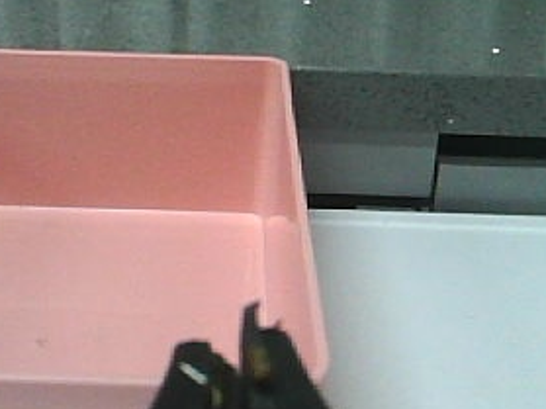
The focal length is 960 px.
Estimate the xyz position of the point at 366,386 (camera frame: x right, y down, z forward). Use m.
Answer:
(0.043, 0.084, 0.457)

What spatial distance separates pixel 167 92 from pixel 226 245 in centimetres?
9.6

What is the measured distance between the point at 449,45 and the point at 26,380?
432 mm

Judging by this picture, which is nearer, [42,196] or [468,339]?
[468,339]

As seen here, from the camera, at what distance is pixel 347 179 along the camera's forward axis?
24.42 inches

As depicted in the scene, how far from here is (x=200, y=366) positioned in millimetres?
104

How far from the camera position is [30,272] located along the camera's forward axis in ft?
1.715

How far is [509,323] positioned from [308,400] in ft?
1.418

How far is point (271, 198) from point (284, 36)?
156 millimetres

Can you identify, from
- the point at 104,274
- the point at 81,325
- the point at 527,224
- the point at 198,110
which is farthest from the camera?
the point at 527,224

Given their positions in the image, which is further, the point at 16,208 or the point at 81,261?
the point at 16,208

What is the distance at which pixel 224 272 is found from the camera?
0.535 metres

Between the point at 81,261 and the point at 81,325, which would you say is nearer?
the point at 81,325

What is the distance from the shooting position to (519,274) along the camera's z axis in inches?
21.89

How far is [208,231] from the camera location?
0.578 meters

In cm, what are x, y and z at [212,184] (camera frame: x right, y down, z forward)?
(-3.7, -1.2, 58.8)

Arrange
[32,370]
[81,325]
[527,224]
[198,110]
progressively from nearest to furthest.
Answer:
[32,370]
[81,325]
[198,110]
[527,224]

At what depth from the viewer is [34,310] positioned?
492mm

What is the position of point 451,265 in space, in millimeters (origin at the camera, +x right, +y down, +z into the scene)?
(101, 34, 561)

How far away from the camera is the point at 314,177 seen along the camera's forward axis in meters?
0.620

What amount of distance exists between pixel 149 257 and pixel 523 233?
0.229 metres

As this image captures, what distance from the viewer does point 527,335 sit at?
50.2cm

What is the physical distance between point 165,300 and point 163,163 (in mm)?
106
